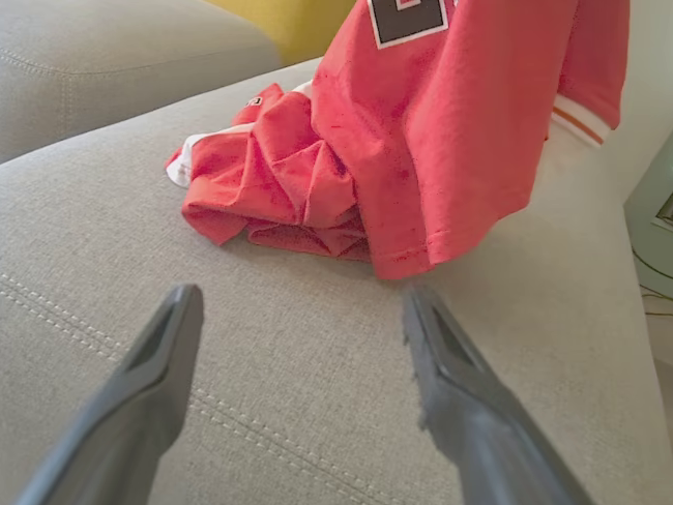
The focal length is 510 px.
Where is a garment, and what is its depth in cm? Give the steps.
Position in the image: (372, 165)
Opposite edges: (358, 3), (535, 171)
Size in the image = √((535 - 358)² + (171 - 3)²) = 244 px
Actual size ≈ 13.5 cm
Depth = focal length · actual size / size in the image = 510 · 13.5 / 244 = 28.2 cm
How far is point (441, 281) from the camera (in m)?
0.341
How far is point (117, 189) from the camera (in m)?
0.357
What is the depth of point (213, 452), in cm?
25.6
